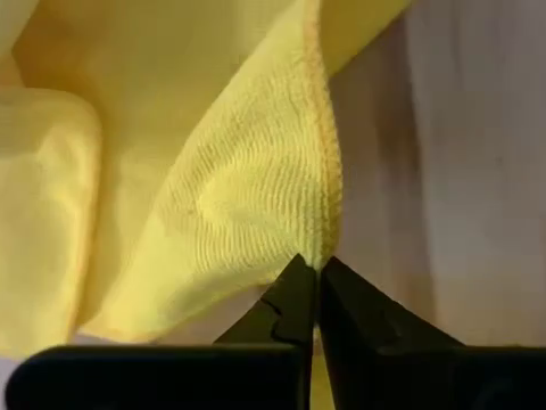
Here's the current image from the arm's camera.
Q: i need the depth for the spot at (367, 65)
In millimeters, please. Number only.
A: 146
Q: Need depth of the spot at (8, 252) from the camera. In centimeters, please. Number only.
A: 18.2
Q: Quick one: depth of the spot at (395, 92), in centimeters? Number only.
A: 14.8
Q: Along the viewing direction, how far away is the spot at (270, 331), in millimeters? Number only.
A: 61
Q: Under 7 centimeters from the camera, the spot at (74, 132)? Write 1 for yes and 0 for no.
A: 0
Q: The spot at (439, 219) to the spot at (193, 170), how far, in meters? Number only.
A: 0.110
